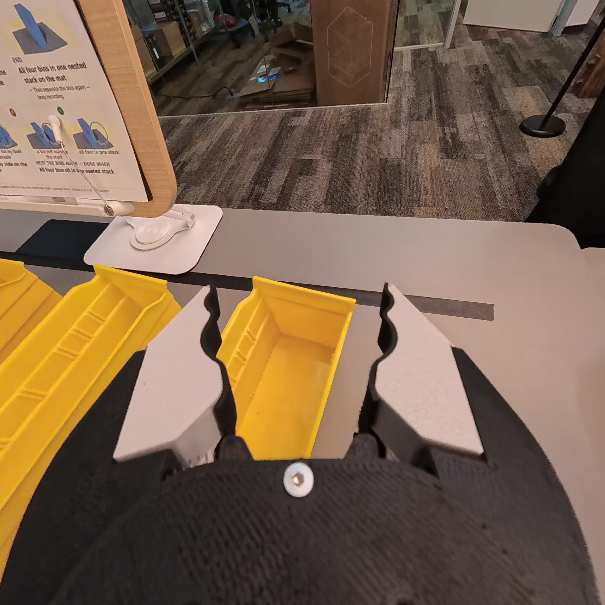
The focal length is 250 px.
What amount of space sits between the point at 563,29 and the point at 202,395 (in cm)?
438.5

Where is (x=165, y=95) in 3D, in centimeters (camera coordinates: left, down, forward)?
(159.9, -241.2, 296.8)

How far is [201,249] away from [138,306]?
0.138 metres

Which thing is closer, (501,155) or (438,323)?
(438,323)

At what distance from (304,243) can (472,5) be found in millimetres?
4271

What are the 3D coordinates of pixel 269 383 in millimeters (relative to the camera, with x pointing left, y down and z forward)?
(39, 96, 302)

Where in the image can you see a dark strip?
(459, 311)

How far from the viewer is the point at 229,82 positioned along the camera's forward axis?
114.49 inches

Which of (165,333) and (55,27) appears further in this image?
(55,27)

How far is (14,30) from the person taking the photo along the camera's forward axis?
216mm

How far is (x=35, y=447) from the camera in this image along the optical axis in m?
0.268

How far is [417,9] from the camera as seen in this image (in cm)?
337.7

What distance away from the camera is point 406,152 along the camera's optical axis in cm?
173.4

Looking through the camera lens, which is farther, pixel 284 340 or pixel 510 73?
pixel 510 73

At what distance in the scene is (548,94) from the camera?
6.213 ft

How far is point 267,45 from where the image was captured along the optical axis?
3.465 m

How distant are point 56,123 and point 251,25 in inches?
197.29

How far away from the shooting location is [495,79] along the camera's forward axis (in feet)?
6.953
